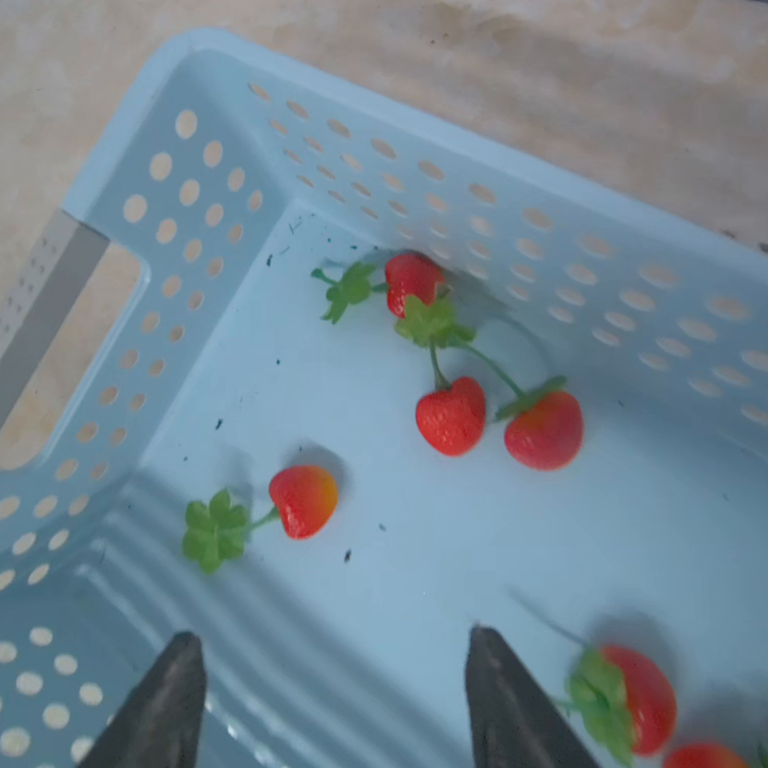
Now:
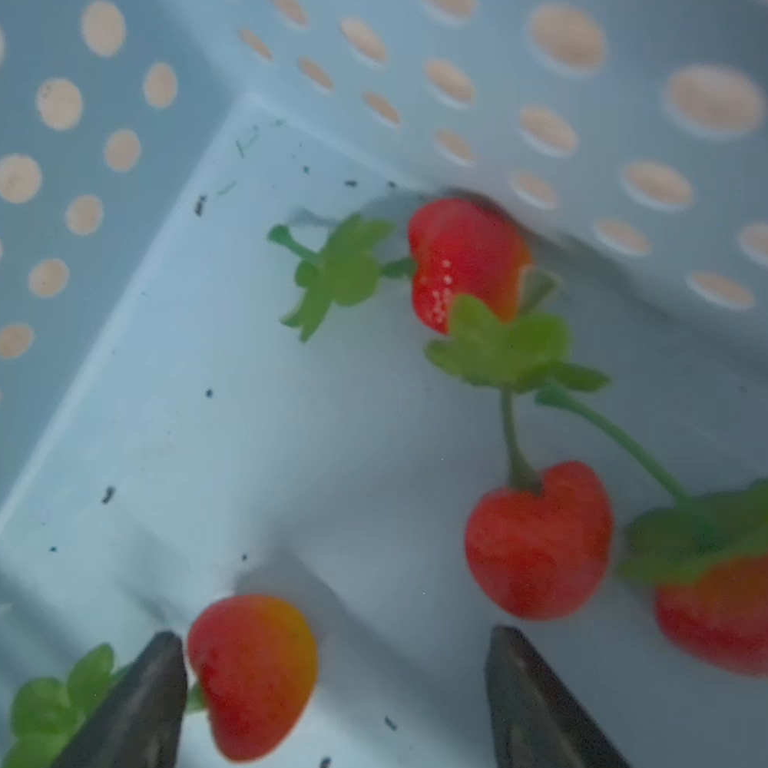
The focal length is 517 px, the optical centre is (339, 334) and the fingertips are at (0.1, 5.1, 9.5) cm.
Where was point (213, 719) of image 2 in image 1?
[284, 521]
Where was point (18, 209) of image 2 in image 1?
[190, 265]
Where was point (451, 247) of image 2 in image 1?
[405, 275]
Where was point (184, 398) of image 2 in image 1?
[263, 365]
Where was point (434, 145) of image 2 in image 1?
[394, 229]
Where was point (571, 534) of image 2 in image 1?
[466, 410]
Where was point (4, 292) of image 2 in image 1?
[177, 308]
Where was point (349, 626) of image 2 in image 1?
[354, 480]
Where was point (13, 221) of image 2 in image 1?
[187, 271]
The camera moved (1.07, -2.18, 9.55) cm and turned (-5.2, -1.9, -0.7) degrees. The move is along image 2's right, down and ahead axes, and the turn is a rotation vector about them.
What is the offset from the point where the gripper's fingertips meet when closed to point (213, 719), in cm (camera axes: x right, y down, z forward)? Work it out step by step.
Same point in image 1: (284, 521)
Lens distortion: small
With the camera's turn undone = (284, 521) rotated by (5.2, 1.9, 0.7) degrees = (301, 468)
Parallax in y = 468 - 719 = -251 px
Pixels from centre = 468 - 334 = 134 px
Depth = (focal length * move down - pixels from centre * move ahead) / parallax = (517 * (-2.18) - 134 * 9.55) / (-251) = (-1127.06 - 1279.7) / (-251) = -2406.76 / (-251) = 9.6 cm
Right of the camera ~ -2.3 cm
Down from the camera ~ 6.7 cm
From the fingertips = (right, down, depth) - fingertips = (-2.3, 6.7, 9.6) - (0.1, 5.1, 9.5) = (-2.4, 1.6, 0.1) cm
Would the fingertips close on that exact spot? maybe
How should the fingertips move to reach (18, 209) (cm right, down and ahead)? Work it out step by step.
Same point in image 1: (190, 265)
Lens distortion: small
With the camera's turn undone = (190, 265) rotated by (5.2, 1.9, 0.7) degrees = (207, 216)
Parallax in x = 207 - 18 = 189 px
Pixels from centre = 207 - 339 = -132 px
Depth = (focal length * move right - pixels from centre * move ahead) / parallax = (517 * 1.07 - (-132) * 9.55) / 189 = (553.19 - (-1260.6)) / 189 = 1813.79 / 189 = 9.6 cm
Right of the camera = (x - centre x) * depth / focal length = (18 - 339) * 9.6 / 517 = -6.0 cm
Down from the camera = (y - centre y) * depth / focal length = (209 - 334) * 9.6 / 517 = -2.3 cm
From the fingertips = (right, down, depth) - fingertips = (-6.0, -2.3, 9.6) - (0.1, 5.1, 9.5) = (-6.1, -7.4, 0.1) cm
Would the fingertips close on that exact spot? no
